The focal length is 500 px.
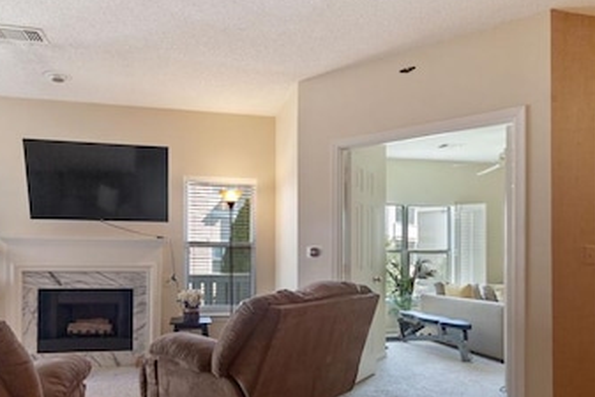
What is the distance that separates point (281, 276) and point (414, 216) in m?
3.07

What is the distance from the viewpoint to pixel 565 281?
131 inches

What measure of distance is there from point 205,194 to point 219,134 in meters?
0.70

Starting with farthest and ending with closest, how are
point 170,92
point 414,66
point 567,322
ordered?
1. point 170,92
2. point 414,66
3. point 567,322

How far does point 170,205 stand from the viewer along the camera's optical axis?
17.6 ft

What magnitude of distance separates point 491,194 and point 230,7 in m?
6.09

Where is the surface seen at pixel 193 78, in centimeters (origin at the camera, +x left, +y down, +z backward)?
(96, -109, -446)

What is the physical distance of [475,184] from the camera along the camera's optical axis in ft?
26.3

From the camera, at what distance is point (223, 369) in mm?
2777

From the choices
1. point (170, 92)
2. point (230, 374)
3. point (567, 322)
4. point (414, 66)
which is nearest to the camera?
point (230, 374)

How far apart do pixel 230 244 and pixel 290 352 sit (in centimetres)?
267

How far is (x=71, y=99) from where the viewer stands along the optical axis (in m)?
5.06

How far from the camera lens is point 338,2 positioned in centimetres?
312

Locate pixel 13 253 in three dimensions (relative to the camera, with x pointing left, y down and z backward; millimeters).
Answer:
(2860, 550, -4723)

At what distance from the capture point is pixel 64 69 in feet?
13.7

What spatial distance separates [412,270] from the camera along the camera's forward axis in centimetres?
761

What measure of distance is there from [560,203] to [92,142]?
14.1ft

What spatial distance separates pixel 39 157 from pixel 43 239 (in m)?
0.82

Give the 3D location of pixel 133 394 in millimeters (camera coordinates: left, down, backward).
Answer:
(1345, 1594, -3884)

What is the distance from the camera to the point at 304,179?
15.1 ft

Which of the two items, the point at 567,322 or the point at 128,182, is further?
the point at 128,182

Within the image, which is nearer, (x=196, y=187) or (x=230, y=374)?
(x=230, y=374)

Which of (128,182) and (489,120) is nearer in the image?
(489,120)
